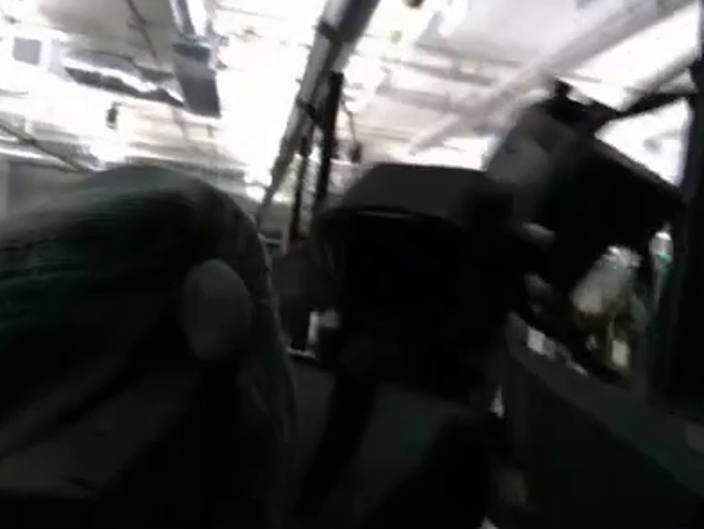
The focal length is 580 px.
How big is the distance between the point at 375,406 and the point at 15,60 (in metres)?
5.301

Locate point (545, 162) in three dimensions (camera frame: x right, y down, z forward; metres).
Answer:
(0.072, -0.038, 0.221)

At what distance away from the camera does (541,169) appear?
0.221 metres

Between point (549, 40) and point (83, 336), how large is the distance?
12.770ft

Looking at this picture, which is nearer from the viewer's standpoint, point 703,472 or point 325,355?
point 703,472

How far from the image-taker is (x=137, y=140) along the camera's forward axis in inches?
202.97

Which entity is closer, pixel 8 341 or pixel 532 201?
pixel 8 341

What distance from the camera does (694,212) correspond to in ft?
1.625

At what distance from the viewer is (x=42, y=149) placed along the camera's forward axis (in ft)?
16.726

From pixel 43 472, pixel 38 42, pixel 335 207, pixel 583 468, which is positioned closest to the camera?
pixel 43 472

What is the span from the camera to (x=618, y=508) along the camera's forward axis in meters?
0.073

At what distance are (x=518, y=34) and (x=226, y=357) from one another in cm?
386.0

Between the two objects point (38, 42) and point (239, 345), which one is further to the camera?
point (38, 42)

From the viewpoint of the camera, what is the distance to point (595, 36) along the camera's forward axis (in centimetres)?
335.5

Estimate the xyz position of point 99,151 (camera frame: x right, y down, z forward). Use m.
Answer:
(-2.297, -1.023, 5.149)

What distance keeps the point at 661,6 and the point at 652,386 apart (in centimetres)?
298.6

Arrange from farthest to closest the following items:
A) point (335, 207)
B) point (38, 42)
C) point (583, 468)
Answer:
point (38, 42)
point (335, 207)
point (583, 468)

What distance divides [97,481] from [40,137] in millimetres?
5795

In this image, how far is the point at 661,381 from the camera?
483 mm

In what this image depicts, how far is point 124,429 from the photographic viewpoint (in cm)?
6.9

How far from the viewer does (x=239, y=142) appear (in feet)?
16.777

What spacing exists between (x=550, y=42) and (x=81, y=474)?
3.938 m

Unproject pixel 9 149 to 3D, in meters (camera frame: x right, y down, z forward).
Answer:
(-3.064, -1.026, 5.014)
